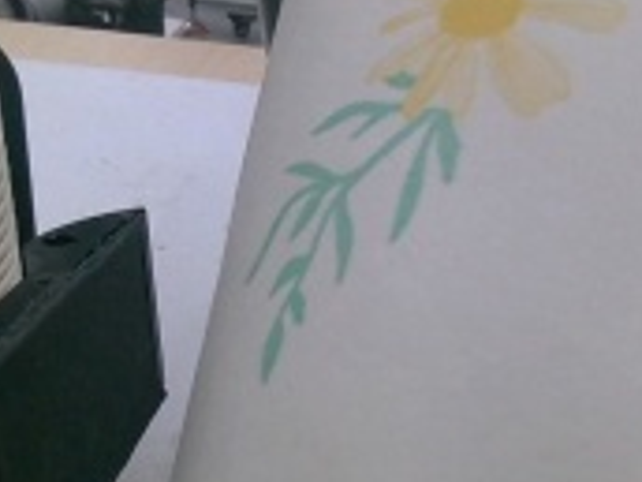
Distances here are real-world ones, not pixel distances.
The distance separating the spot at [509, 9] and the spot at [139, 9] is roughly 221.9 cm.
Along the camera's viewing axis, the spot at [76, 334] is 8.3 cm out.
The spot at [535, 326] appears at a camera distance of 5.7 cm.
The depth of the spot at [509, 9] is 6.1 cm.
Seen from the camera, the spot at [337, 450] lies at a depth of 6.1 cm.
